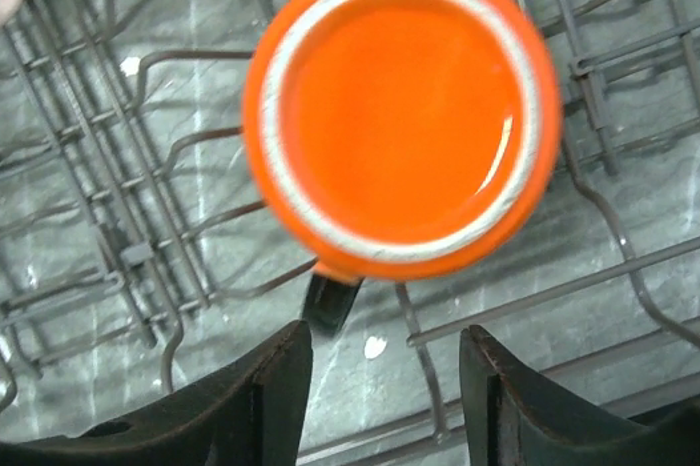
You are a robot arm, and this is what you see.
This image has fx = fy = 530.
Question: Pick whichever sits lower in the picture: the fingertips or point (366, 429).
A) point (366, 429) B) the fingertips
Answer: A

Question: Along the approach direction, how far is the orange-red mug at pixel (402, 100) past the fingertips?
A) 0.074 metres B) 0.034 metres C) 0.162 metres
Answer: B

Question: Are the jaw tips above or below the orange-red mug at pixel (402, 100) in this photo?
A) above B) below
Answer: B

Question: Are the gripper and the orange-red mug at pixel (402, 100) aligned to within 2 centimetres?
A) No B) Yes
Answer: A

